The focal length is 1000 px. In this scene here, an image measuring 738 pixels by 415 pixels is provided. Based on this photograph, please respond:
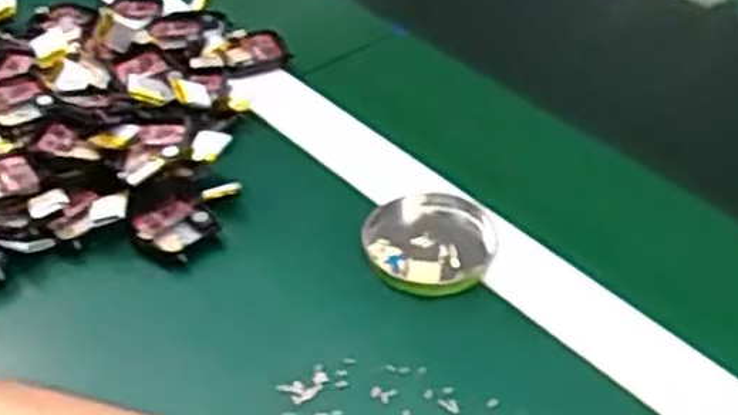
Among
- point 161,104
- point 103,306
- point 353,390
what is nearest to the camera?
point 353,390

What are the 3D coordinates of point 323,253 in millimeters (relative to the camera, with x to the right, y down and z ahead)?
(-23, 23, 500)

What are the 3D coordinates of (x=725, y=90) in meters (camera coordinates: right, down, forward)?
(0.326, -0.107, 0.915)

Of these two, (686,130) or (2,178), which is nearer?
(2,178)

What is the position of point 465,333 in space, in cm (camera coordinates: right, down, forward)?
(4.5, 5.8, 46.4)

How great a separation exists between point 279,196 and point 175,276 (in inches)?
2.82

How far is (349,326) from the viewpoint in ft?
1.517

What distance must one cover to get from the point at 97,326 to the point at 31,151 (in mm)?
108

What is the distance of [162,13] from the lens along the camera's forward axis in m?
0.663

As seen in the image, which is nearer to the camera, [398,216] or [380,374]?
[380,374]

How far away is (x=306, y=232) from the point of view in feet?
1.679

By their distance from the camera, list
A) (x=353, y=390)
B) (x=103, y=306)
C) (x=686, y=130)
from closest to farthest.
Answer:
(x=353, y=390) → (x=103, y=306) → (x=686, y=130)

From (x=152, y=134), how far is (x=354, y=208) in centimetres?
11.6

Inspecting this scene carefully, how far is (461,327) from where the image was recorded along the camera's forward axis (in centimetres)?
46.8

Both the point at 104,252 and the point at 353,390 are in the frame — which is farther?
the point at 104,252

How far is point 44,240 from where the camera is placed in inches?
19.67

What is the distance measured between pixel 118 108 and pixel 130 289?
10.4 cm

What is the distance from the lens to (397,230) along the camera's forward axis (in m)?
0.511

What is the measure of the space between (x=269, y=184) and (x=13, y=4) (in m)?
0.246

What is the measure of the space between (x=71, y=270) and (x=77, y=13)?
219 mm

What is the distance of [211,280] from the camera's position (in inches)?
19.35

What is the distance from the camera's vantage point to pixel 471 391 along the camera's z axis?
0.439 meters

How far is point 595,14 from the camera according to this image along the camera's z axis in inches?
33.02
